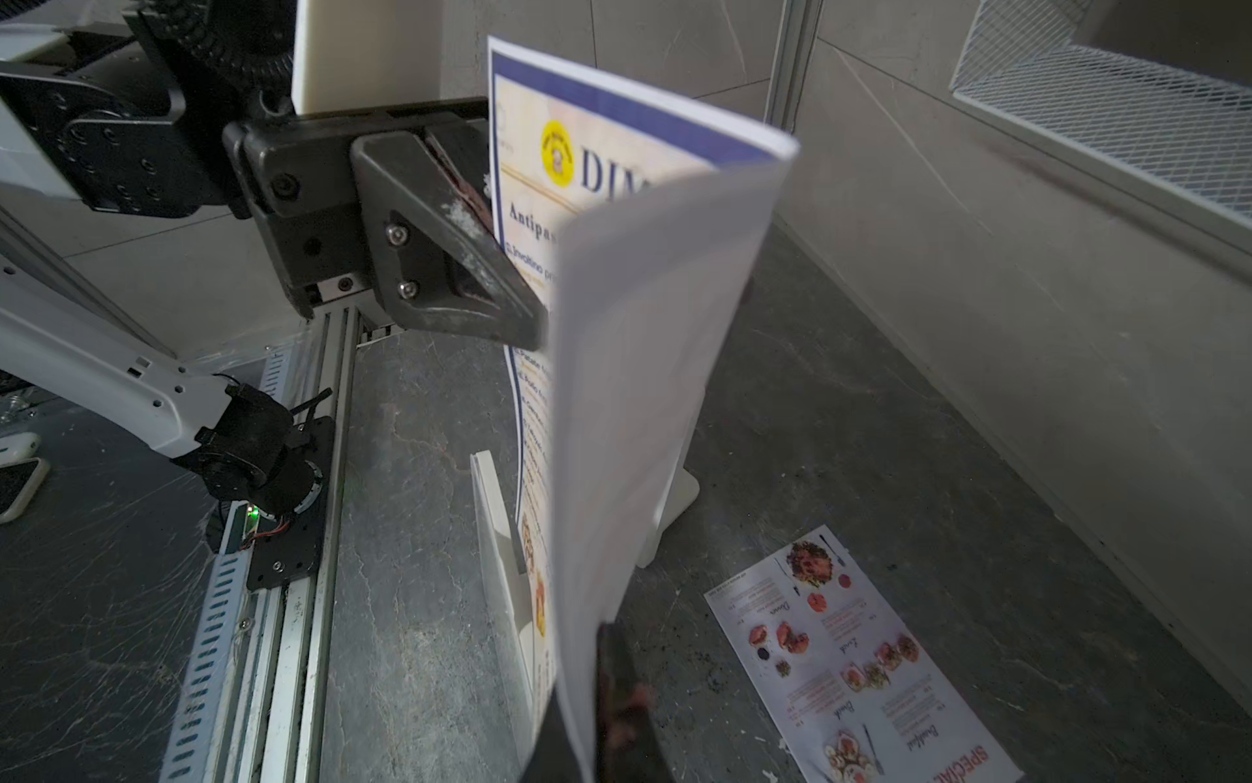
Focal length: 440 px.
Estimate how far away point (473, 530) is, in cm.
47.2
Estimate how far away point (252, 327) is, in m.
0.695
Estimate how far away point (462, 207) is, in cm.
13.7
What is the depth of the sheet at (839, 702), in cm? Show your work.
Actual size ≈ 13.8 cm
Edges: (788, 743), (918, 642)
Size in pixels = √((918 − 788)² + (743 − 642)²) = 165 px
Distance = focal length × actual size / size in pixels = 440 × 13.8 / 165 = 36.8 cm
